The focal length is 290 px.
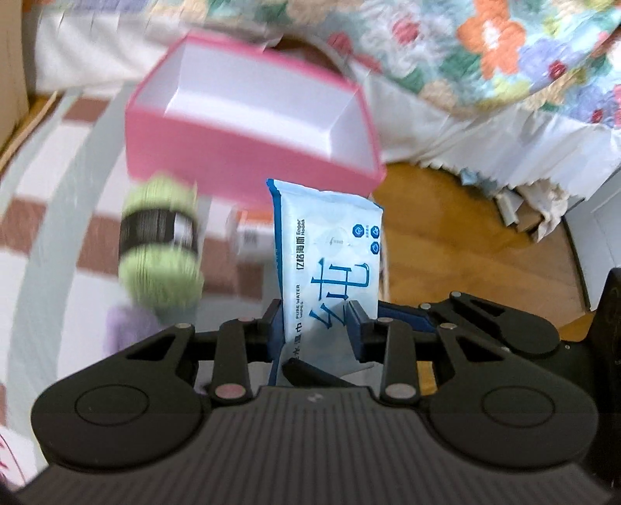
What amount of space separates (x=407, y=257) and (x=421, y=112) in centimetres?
24.6

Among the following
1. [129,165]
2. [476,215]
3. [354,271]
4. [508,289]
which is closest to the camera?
[354,271]

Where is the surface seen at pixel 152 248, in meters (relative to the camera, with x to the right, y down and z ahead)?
(-0.122, 0.007, 0.197)

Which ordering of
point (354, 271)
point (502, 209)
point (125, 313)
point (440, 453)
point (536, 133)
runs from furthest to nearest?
point (502, 209), point (536, 133), point (125, 313), point (354, 271), point (440, 453)

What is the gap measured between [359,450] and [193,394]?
0.130ft

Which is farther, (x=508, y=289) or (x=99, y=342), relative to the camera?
(x=508, y=289)

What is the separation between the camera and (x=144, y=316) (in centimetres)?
22.9

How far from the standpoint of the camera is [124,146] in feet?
0.987

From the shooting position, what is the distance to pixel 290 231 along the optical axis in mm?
134

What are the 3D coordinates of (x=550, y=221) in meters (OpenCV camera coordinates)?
(0.762, -0.059, 0.692)

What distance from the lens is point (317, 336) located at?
0.140 meters

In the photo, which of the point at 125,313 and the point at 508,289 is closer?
the point at 125,313

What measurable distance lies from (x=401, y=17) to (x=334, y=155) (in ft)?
0.811

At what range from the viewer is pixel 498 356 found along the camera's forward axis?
0.068 meters

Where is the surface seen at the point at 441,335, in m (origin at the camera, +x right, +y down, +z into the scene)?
(0.043, 0.032, 0.087)

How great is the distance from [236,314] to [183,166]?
0.532 ft

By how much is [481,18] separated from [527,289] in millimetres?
668

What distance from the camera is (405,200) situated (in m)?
0.517

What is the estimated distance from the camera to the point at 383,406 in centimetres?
5.6

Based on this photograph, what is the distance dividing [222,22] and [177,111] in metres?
0.169

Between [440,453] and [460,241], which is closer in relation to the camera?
[440,453]

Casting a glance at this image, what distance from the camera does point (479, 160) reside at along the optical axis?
1.947ft

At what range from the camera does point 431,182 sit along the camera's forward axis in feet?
2.007
